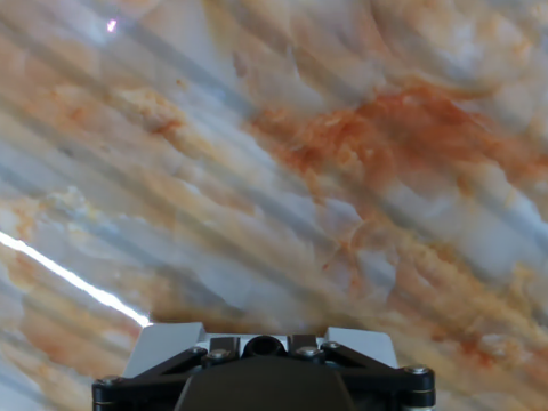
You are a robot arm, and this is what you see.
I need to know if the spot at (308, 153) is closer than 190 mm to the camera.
No

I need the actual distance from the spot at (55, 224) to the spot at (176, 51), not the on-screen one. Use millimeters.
138

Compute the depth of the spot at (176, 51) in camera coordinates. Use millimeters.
276

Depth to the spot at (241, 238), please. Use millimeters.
325

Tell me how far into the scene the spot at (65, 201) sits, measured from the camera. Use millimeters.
320

